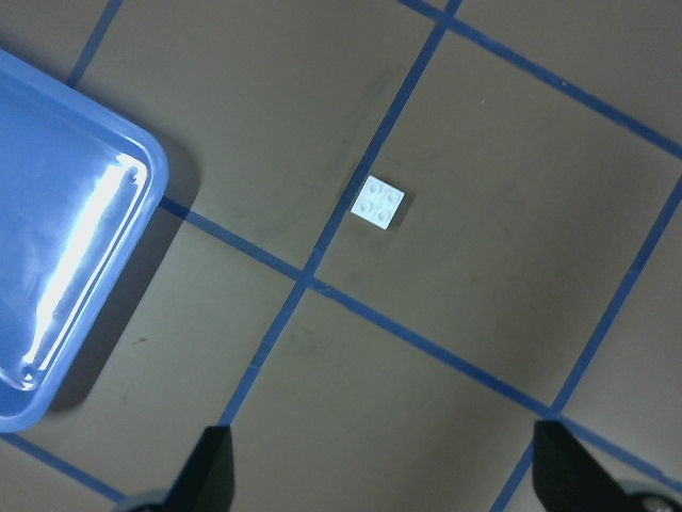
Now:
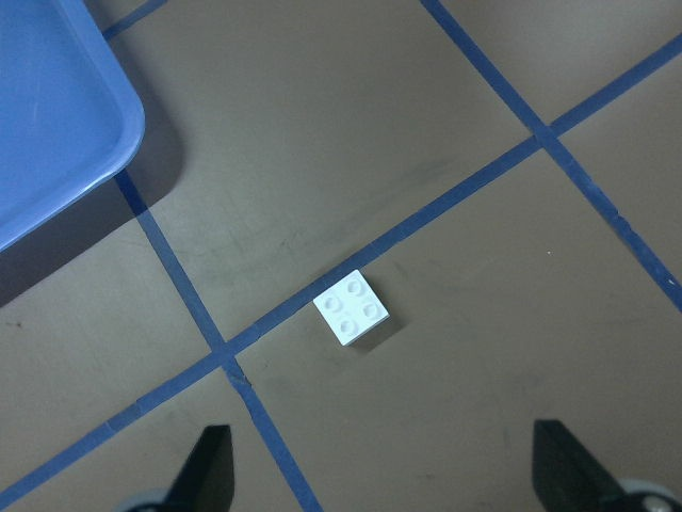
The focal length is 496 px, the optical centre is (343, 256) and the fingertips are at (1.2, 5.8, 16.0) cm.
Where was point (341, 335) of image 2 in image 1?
[381, 223]
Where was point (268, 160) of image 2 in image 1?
[259, 130]
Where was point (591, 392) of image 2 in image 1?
[545, 177]
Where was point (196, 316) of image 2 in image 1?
[271, 264]
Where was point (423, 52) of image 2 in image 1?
out of view
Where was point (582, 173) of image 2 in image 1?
[480, 35]
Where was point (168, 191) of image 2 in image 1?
[198, 189]
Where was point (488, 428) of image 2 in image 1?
[495, 232]
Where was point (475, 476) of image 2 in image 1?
[500, 264]
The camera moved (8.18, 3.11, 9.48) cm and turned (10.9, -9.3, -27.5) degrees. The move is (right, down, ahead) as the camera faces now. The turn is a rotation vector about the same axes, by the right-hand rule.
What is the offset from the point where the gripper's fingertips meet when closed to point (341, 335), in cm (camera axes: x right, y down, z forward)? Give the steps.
Match in image 1: (381, 223)
Lens distortion: small
Corrected for the turn = (381, 223) rotated by (-10.9, 9.3, 27.5) degrees = (450, 356)
Parallax in x = 450 − 341 = 109 px
Pixels from centre = 450 − 343 = 107 px
Depth = (focal length × move right − pixels from centre × move ahead) / parallax = (496 × 8.18 − 107 × 9.48) / 109 = (4057.28 − 1014.36) / 109 = 3042.92 / 109 = 27.9 cm
Right of the camera = (x − centre x) × depth / focal length = (341 − 343) × 27.9 / 496 = -0.1 cm
Down from the camera = (y − centre y) × depth / focal length = (335 − 256) × 27.9 / 496 = 4.4 cm
Offset = (right, down, depth) − fingertips = (-0.1, 4.4, 27.9) − (1.2, 5.8, 16.0) = (-1.3, -1.4, 11.9) cm
Between the fingers? no
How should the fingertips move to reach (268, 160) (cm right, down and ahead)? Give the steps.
Match in image 1: (259, 130)
Lens distortion: small
Corrected for the turn = (259, 130) rotated by (-10.9, 9.3, 27.5) degrees = (382, 219)
Parallax in x = 382 − 268 = 114 px
Pixels from centre = 382 − 343 = 39 px
Depth = (focal length × move right − pixels from centre × move ahead) / parallax = (496 × 8.18 − 39 × 9.48) / 114 = (4057.28 − 369.72) / 114 = 3687.56 / 114 = 32.3 cm
Right of the camera = (x − centre x) × depth / focal length = (268 − 343) × 32.3 / 496 = -4.9 cm
Down from the camera = (y − centre y) × depth / focal length = (160 − 256) × 32.3 / 496 = -6.3 cm
Offset = (right, down, depth) − fingertips = (-4.9, -6.3, 32.3) − (1.2, 5.8, 16.0) = (-6.1, -12.1, 16.3) cm
Between the fingers? no
